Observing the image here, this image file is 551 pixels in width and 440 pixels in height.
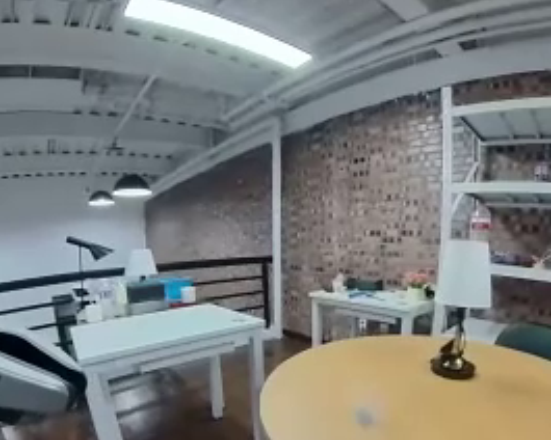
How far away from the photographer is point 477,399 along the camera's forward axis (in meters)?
0.571

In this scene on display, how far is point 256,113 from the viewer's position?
3748mm

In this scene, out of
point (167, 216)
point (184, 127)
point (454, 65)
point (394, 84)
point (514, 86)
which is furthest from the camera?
point (167, 216)

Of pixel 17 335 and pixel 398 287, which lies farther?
pixel 398 287

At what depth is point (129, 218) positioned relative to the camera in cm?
686.4

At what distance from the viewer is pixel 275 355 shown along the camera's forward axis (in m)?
2.970

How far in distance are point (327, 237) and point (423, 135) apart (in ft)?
4.356

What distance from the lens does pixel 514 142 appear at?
1880 mm

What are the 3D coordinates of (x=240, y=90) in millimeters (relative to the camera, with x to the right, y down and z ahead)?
(-371, -1365, 3438)

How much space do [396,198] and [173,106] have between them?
2702mm

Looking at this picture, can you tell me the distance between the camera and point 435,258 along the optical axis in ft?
7.628

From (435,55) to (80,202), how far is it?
255.42 inches

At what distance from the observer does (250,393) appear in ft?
7.006

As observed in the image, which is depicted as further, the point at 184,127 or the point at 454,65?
the point at 184,127

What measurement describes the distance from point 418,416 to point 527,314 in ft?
6.051

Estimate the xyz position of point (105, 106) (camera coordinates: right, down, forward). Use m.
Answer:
(-2.162, -1.561, 4.053)

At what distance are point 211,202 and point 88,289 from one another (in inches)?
133.43

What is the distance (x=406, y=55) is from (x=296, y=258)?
7.412 ft

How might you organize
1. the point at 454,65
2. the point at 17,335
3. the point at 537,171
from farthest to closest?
the point at 454,65, the point at 537,171, the point at 17,335

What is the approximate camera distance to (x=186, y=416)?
1.825 meters

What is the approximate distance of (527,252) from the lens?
178.2 centimetres

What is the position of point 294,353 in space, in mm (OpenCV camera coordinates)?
(179, 1353, 3008)
